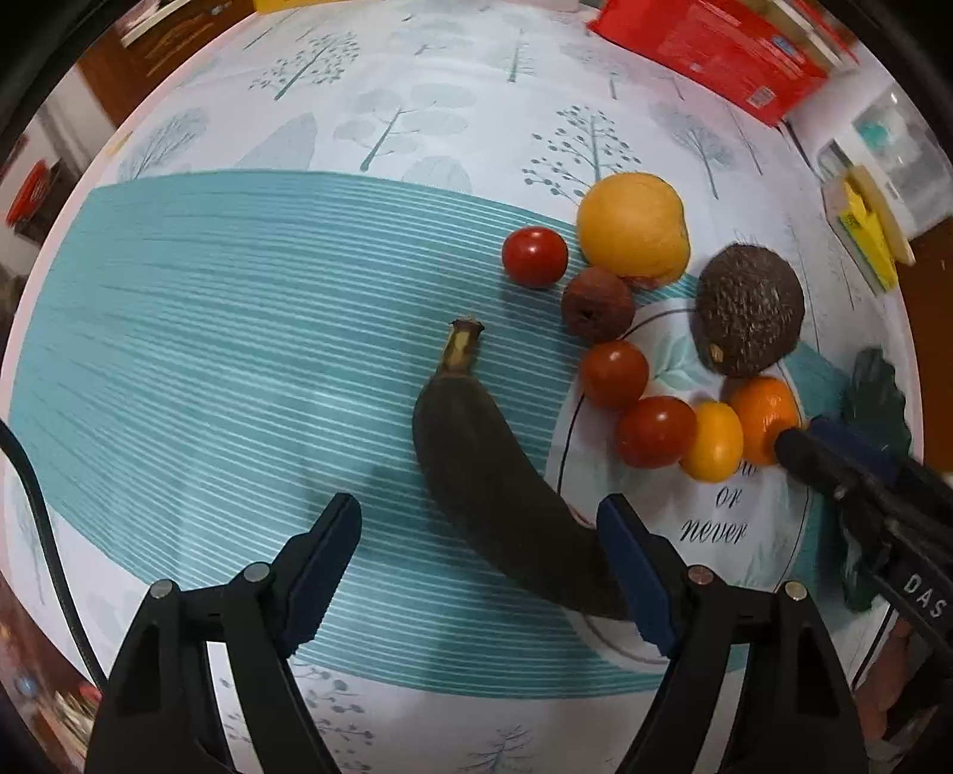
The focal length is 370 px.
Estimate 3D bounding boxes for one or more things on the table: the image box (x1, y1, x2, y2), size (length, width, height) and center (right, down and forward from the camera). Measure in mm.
1. red cherry tomato: [615, 395, 697, 468]; [30, 25, 26]; [63, 17, 126] mm
2. red cherry tomato: [502, 226, 568, 288]; [23, 19, 24]; [21, -47, 134] mm
3. brown wrinkled fruit: [561, 267, 635, 343]; [25, 24, 25]; [42, -29, 133] mm
4. red cherry tomato: [580, 341, 649, 410]; [22, 22, 21]; [49, -3, 130] mm

